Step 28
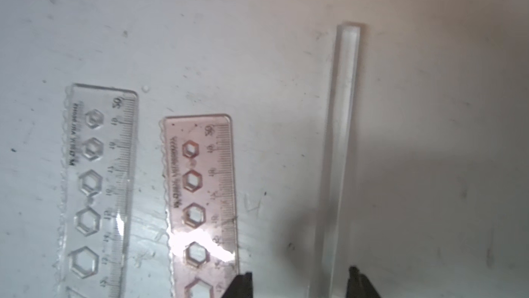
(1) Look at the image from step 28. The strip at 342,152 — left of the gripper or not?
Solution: no
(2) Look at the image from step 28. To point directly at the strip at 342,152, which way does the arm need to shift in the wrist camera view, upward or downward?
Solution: Nudge it up.
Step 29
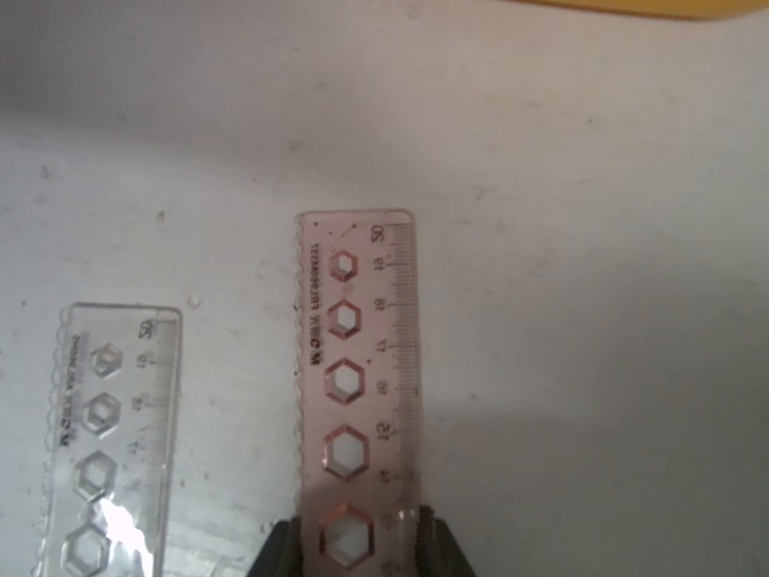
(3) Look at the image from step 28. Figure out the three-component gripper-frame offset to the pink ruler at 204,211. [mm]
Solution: 44 millimeters to the left, 8 millimeters up and 29 millimeters forward in the hand's frame.
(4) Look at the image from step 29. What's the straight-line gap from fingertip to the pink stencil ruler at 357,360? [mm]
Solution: Roughly 40 millimeters.
